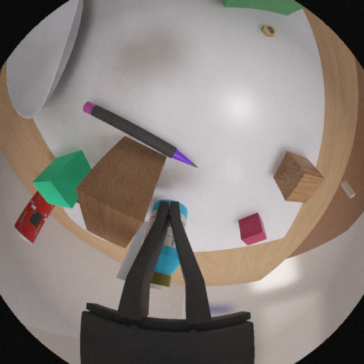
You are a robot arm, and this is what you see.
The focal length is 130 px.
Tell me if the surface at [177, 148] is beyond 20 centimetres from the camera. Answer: no
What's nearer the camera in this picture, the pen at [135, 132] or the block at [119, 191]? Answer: The block is closer to the camera.
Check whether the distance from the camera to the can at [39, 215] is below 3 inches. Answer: no
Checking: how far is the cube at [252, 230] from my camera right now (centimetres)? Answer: Its depth is about 15.6 centimetres.
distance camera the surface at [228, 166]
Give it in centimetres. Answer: Roughly 12.4 centimetres from the viewpoint.
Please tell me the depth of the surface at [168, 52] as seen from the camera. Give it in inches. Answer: The surface at [168, 52] sits about 2.5 inches away.
